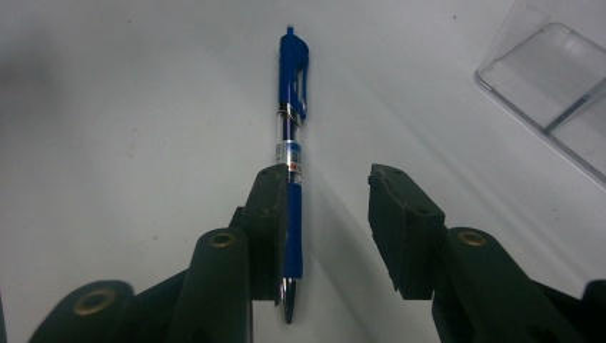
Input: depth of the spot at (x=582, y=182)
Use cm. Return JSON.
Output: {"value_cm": 12.7}
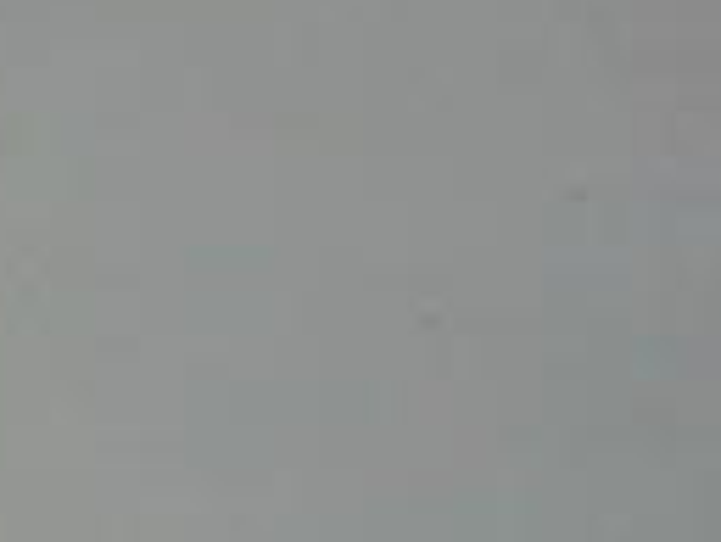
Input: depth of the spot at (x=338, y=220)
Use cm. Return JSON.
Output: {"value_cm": 28.1}
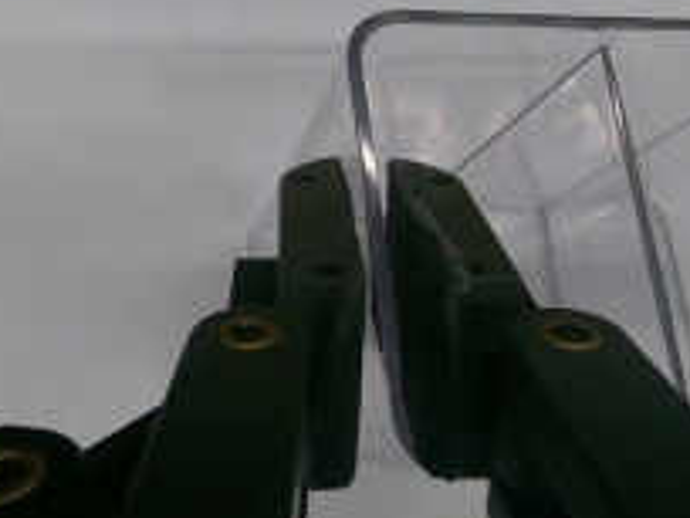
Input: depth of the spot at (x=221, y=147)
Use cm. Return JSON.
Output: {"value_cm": 19.8}
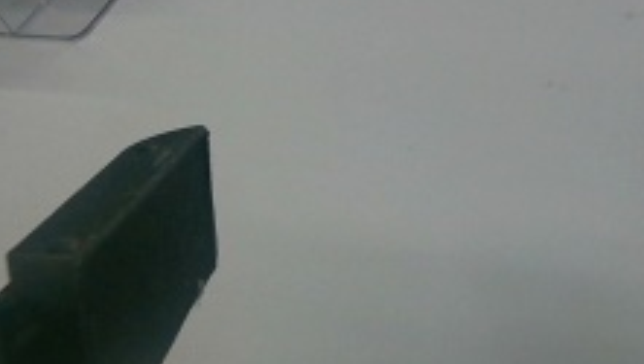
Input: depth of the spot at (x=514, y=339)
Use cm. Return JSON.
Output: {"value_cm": 18.2}
